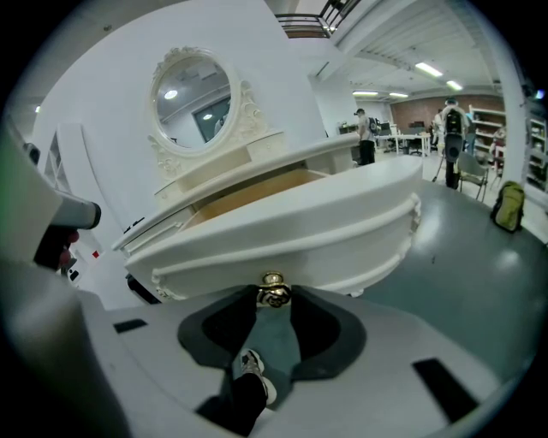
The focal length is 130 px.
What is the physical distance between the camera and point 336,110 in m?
2.563

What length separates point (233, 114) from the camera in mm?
499

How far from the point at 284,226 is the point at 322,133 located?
0.795 meters

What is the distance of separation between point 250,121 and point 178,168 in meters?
0.455

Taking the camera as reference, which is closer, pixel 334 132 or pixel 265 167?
pixel 265 167

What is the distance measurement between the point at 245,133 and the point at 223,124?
0.117 m

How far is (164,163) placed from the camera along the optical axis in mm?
548

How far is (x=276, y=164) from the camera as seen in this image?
10.26 inches

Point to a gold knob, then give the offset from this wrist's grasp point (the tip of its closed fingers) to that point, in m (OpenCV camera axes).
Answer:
[272,289], offset (0.004, 0.001, -0.010)

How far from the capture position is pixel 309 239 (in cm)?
9.1

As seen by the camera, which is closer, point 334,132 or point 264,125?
point 264,125

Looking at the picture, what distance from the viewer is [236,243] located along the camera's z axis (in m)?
0.096

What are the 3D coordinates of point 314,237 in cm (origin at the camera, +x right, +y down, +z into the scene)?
(2.8, 1.1, 9.0)

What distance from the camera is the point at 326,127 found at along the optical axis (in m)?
2.723

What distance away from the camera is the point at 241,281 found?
10.9 cm

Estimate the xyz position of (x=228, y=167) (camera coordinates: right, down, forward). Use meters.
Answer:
(-0.238, -0.271, 0.591)

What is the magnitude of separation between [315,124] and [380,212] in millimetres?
769
